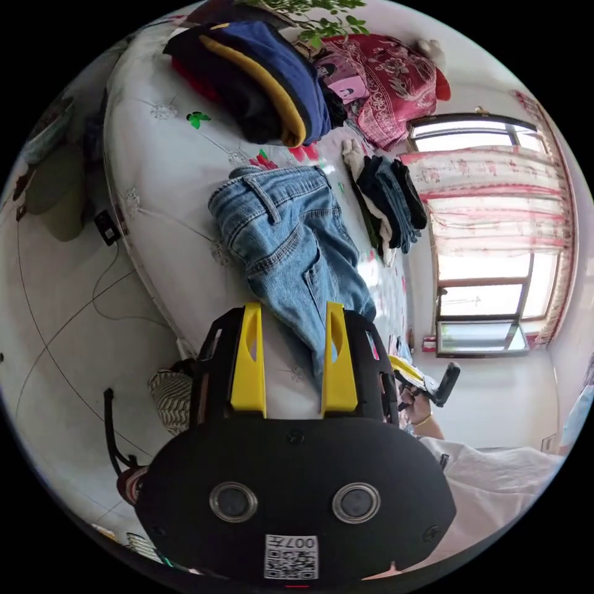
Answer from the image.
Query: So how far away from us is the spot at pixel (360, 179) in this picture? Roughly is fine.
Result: 56cm.
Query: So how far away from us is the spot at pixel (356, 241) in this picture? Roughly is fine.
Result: 57cm.
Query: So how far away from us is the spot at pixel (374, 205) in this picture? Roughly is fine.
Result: 62cm.
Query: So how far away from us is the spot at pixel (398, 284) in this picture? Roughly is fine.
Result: 151cm.
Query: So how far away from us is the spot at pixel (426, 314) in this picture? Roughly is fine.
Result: 245cm.
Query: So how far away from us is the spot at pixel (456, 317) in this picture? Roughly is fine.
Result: 235cm.
